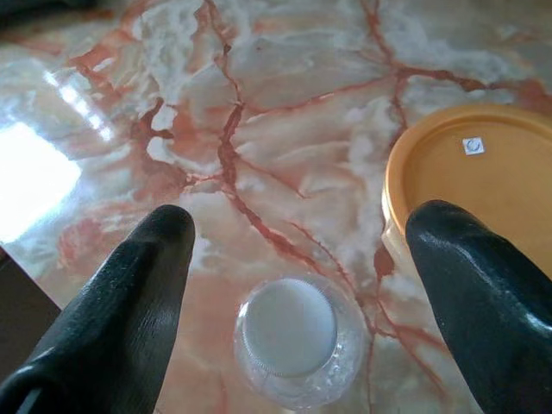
The point at [405, 63] has a depth from the camera of 0.334m.
From the viewpoint of this photo, the point at [468, 68] is 0.325m away.
Measured from the camera, the point at [331, 109] is 0.317m away.
From the camera's viewpoint, the closer of the point at [28, 47] and the point at [423, 151] is the point at [423, 151].
Between the point at [468, 68] and the point at [331, 109], the distance is 0.135m.
The distance separating the point at [168, 125] and the point at [423, 151] is roughly 0.224m.
The point at [196, 84] has a depth from the camera of 0.348m.
